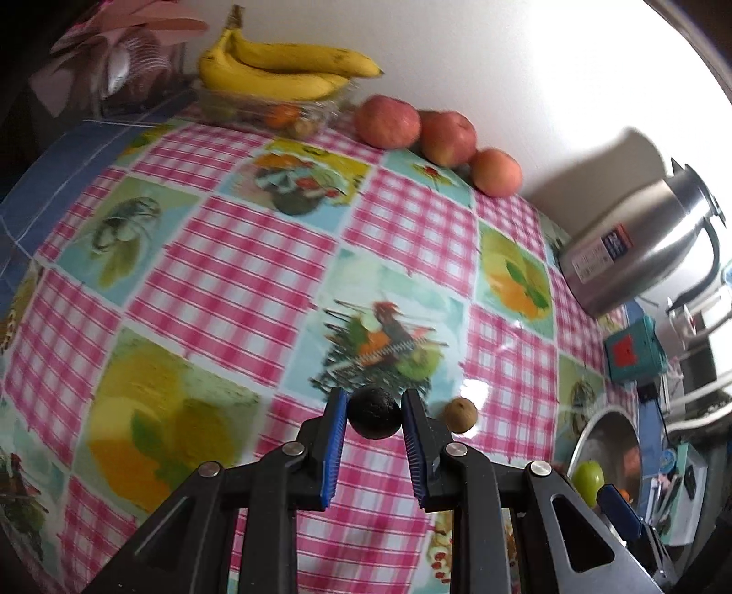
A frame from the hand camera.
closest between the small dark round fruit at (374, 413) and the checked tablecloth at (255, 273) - the small dark round fruit
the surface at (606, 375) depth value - 10.7 in
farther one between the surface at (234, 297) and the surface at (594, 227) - the surface at (594, 227)
